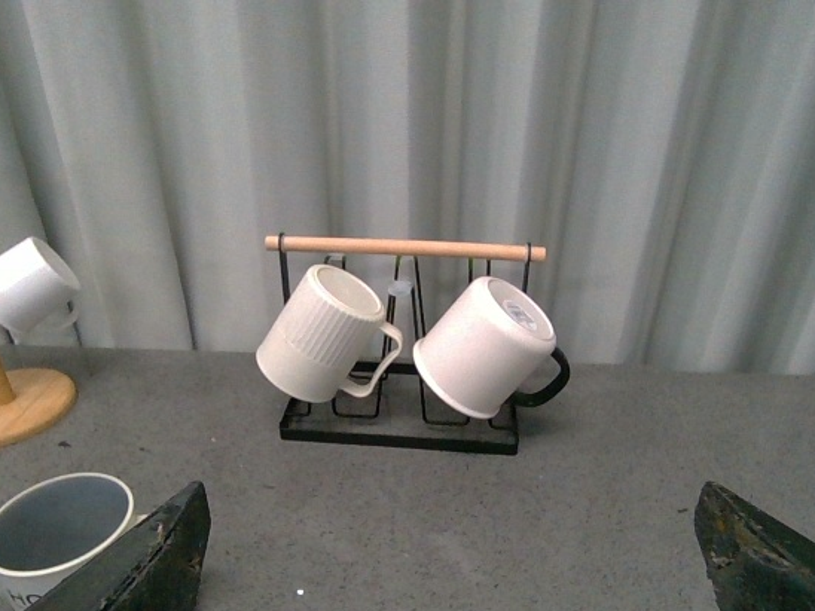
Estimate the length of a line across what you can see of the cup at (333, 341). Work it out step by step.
True size ≈ 11.7 cm
Edge pixels: (298, 398), (368, 287)
Size in the image = √((368 − 298)² + (398 − 287)²) = 131 px
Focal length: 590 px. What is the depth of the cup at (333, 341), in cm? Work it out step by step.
Depth = focal length × true size / size in the image = 590 × 11.7 / 131 = 52.7 cm
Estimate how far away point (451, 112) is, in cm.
60.5
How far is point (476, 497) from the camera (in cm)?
50.2
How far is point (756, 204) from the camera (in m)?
0.594
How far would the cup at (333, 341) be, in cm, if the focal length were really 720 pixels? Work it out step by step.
Depth = focal length × true size / size in the image = 720 × 11.7 / 131 = 64.3 cm
